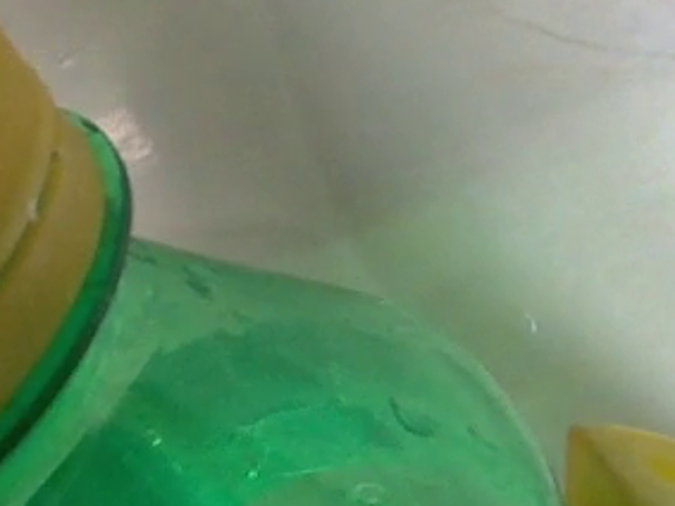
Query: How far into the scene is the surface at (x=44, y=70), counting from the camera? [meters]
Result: 0.114m
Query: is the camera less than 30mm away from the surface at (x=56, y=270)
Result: no
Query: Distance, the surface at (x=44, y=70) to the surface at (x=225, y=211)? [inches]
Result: 1.2in
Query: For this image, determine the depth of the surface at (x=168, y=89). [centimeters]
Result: 11.7cm
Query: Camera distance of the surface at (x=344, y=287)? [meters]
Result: 0.139m
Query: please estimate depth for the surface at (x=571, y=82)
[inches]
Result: 4.7in
